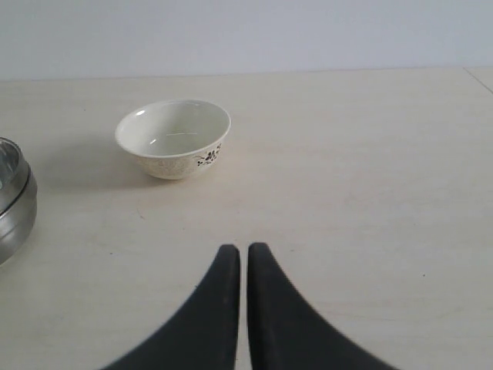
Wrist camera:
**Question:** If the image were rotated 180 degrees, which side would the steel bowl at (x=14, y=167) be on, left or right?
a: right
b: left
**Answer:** a: right

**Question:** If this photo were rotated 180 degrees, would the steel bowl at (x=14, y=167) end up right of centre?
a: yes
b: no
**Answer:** a: yes

